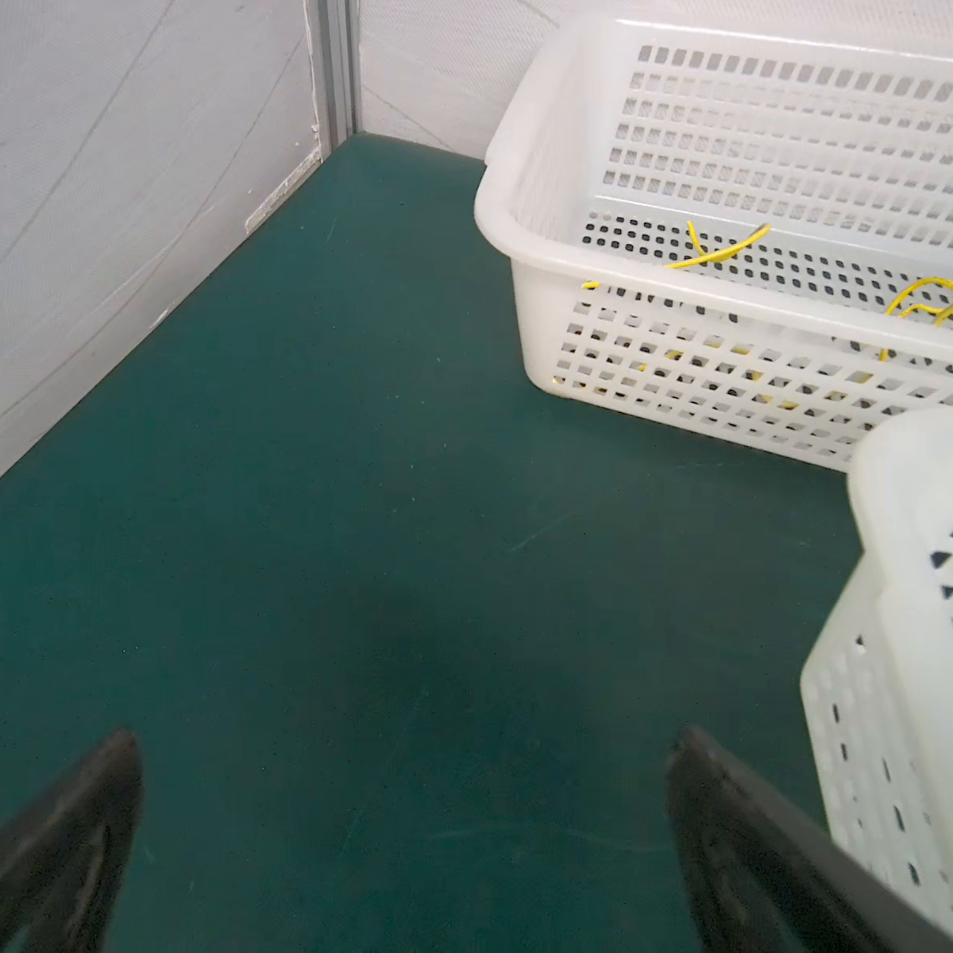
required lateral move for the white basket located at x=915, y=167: right
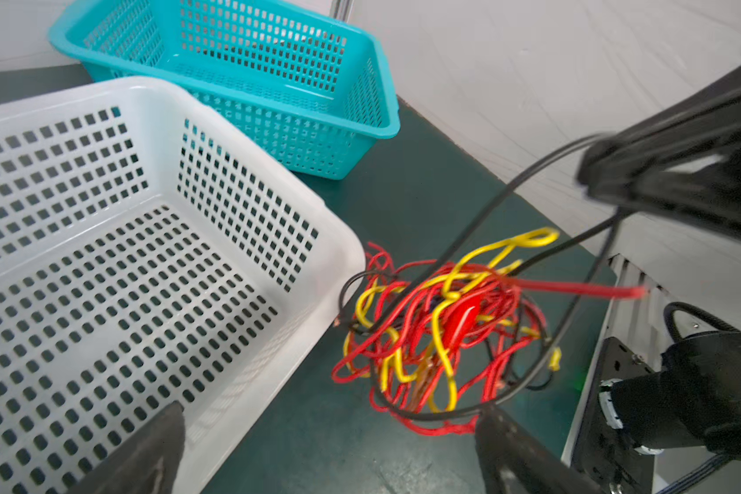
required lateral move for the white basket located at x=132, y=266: left
